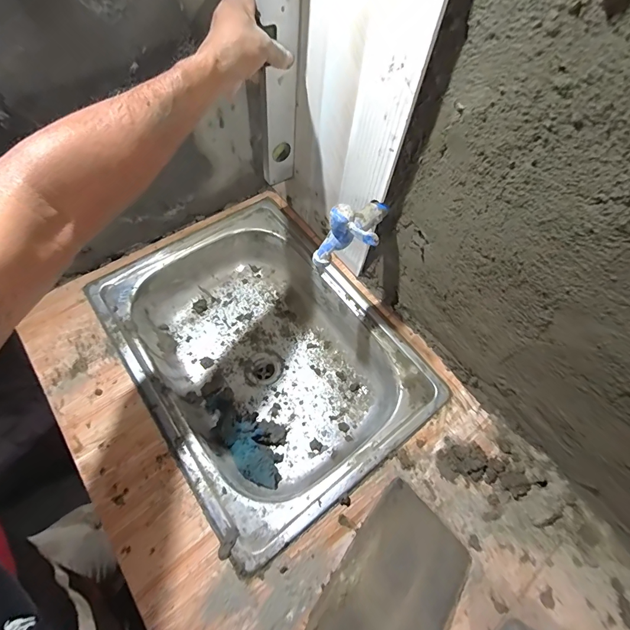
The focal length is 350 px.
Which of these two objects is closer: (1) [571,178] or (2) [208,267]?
(1) [571,178]

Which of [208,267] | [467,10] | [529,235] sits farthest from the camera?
[208,267]

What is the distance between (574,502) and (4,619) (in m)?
0.63

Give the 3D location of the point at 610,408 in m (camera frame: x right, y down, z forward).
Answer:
(0.338, 0.106, 0.397)

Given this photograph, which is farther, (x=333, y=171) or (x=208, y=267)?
(x=208, y=267)

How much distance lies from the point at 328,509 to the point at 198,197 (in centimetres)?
59.3

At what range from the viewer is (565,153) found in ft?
0.98

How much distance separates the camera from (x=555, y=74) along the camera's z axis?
0.903ft

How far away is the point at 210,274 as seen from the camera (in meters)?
0.75

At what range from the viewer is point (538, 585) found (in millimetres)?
445

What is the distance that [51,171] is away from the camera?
0.28 metres

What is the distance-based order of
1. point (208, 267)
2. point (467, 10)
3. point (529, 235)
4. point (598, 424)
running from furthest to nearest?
1. point (208, 267)
2. point (598, 424)
3. point (529, 235)
4. point (467, 10)

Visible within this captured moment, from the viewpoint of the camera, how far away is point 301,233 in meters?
0.70

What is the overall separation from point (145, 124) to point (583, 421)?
604 mm

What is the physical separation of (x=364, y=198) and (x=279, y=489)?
488 millimetres

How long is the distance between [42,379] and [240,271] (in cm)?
40.8

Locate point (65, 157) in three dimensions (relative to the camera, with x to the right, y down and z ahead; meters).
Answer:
(-0.207, -0.131, 0.288)

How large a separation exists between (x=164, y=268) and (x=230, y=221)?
16.5 cm

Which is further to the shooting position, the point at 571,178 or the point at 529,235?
the point at 529,235

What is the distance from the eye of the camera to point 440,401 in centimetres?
55.5

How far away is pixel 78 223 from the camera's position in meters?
0.31

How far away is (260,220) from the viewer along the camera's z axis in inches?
28.85

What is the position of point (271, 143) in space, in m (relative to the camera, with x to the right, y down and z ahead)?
(-0.071, -0.282, 0.570)
